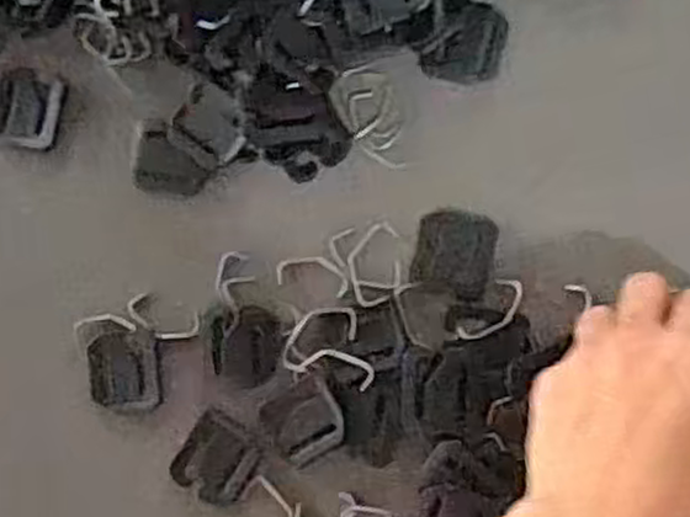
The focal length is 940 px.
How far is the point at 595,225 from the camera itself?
0.43 m

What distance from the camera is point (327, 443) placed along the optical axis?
0.43 m

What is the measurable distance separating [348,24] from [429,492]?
21.5 centimetres

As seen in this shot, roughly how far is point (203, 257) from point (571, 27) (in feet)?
0.66

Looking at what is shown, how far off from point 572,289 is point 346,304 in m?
0.10

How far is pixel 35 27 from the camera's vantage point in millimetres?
455

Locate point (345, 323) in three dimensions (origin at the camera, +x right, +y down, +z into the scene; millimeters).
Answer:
(0, 30, 432)

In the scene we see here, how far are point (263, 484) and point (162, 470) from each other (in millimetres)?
49

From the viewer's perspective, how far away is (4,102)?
0.46 meters

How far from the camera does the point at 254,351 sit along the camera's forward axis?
0.43m

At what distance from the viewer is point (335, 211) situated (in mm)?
439

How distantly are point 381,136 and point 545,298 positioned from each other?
10.7 cm

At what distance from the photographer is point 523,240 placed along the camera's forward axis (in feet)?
1.41

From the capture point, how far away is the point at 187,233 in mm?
447

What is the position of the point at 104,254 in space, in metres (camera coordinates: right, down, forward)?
(-0.117, -0.002, 0.454)

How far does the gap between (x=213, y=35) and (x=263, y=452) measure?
0.20 m

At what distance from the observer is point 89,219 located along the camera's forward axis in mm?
458

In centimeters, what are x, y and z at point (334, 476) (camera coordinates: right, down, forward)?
(-0.5, 10.0, 42.8)
